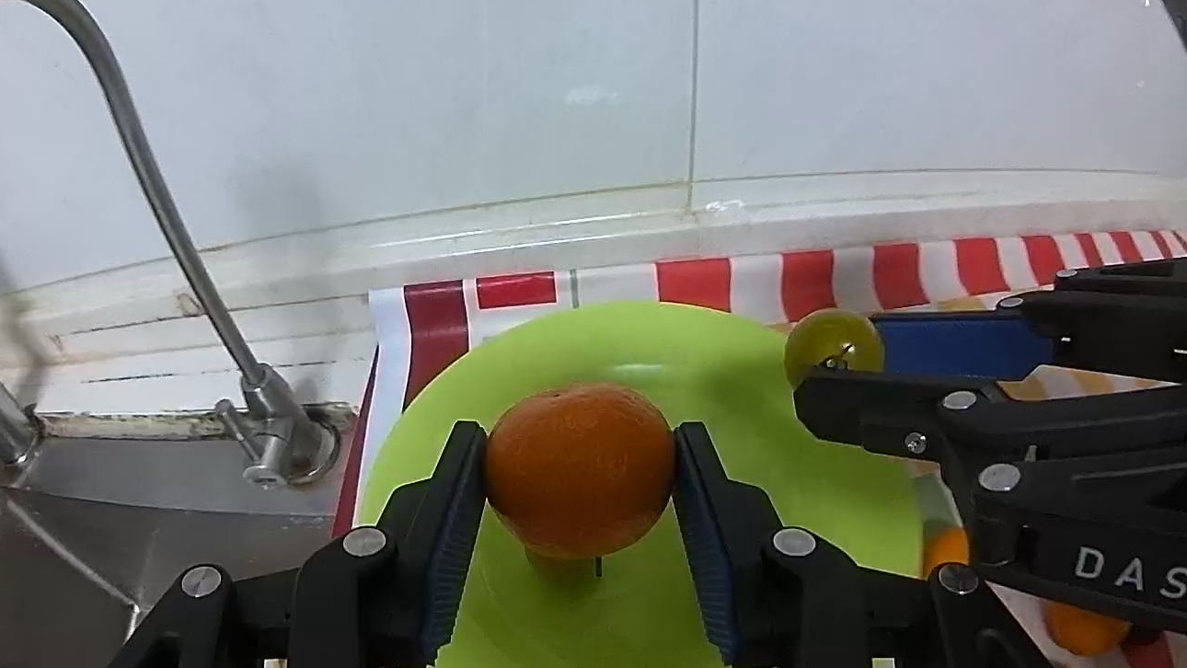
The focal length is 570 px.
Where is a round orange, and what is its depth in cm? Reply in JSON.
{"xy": [580, 472], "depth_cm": 9.6}
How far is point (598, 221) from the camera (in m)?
0.297
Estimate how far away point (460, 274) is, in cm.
29.4
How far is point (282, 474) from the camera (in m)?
0.219
